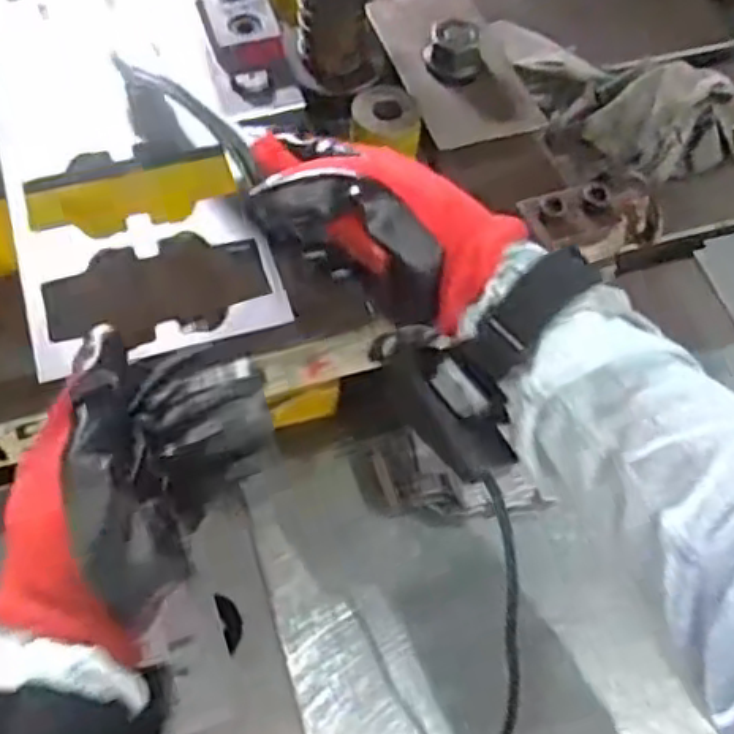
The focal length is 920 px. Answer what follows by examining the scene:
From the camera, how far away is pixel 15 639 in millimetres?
352

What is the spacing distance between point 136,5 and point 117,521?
13.38 inches

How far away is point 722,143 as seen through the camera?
0.82 m

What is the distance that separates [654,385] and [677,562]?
2.75 inches

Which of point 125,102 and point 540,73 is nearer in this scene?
point 125,102

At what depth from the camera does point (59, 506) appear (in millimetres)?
370

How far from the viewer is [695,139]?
2.673 ft

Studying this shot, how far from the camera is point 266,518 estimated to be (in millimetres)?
623

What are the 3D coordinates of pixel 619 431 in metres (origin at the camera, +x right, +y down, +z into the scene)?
(0.102, 0.026, 0.376)

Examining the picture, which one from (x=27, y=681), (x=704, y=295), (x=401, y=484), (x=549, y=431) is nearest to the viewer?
(x=27, y=681)

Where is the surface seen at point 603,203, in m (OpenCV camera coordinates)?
(0.146, -0.101, 0.566)

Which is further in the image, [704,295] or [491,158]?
[704,295]

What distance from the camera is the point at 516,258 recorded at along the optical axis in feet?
1.33

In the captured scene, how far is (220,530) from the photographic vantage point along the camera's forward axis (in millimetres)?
601

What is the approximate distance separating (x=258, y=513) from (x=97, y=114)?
0.900 ft

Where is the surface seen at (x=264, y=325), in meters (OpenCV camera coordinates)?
(-0.049, -0.021, 0.447)

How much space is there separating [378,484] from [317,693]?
141 mm

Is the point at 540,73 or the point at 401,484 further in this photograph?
the point at 540,73

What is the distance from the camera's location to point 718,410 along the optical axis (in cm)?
36.5

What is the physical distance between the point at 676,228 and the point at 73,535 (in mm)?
648

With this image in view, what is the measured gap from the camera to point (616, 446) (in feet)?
1.23

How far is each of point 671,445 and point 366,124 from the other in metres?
0.25

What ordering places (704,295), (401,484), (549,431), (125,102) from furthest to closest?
(704,295)
(401,484)
(125,102)
(549,431)
